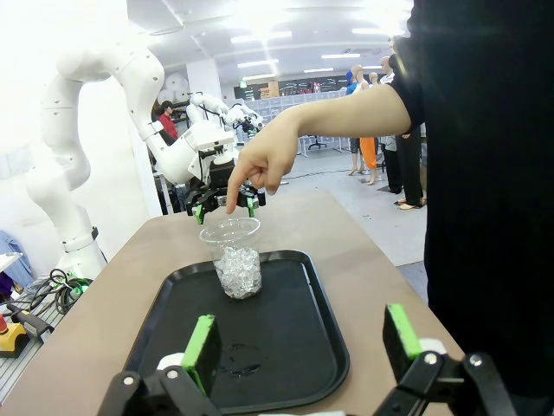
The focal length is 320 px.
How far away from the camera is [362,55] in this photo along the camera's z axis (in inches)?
214.28

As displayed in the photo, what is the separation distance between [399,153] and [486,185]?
3373mm

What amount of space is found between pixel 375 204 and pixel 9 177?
3702 mm

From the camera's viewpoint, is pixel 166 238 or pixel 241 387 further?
pixel 166 238

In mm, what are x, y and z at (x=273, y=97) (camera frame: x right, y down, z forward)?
(48, -2190, 5451)

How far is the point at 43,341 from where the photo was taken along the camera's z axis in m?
0.57

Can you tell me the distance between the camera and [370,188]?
14.224ft

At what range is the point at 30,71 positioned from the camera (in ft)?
4.95

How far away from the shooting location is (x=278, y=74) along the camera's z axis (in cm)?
537.2

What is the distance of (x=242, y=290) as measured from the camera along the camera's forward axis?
1.425ft

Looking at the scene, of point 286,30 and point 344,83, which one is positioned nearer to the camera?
point 286,30

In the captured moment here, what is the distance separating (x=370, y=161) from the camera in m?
4.48

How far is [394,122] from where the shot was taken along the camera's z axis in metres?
0.44

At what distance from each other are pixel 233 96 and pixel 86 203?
4281mm

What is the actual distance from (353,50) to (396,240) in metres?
4.42

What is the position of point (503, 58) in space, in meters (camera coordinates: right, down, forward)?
(0.225, -0.154, 0.216)

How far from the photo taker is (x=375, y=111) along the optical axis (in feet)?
1.41

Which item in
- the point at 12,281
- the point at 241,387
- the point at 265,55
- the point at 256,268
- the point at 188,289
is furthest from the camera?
the point at 265,55

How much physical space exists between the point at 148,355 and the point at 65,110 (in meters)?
0.69

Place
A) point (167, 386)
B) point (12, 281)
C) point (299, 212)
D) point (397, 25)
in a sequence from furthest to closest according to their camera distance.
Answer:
point (397, 25) → point (12, 281) → point (299, 212) → point (167, 386)

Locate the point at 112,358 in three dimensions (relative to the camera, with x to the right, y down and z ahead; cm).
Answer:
(-20.5, 18.2, 34.8)

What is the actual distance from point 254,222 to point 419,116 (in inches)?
11.86

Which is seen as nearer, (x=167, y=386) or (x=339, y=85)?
(x=167, y=386)
